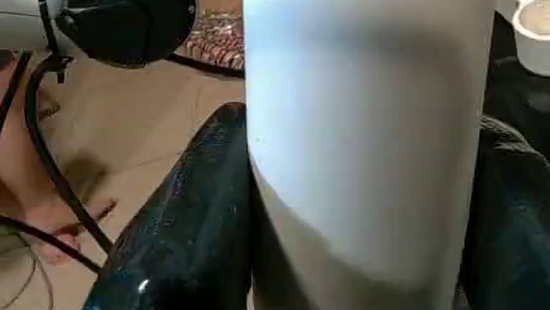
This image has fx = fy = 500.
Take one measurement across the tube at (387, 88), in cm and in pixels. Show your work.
True size ≈ 3.7 cm
Edges: (247, 88), (483, 88)
Size in pixels = 483 − 247 = 236 px
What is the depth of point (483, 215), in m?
0.084
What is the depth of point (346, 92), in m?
0.068
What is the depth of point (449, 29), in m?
0.068
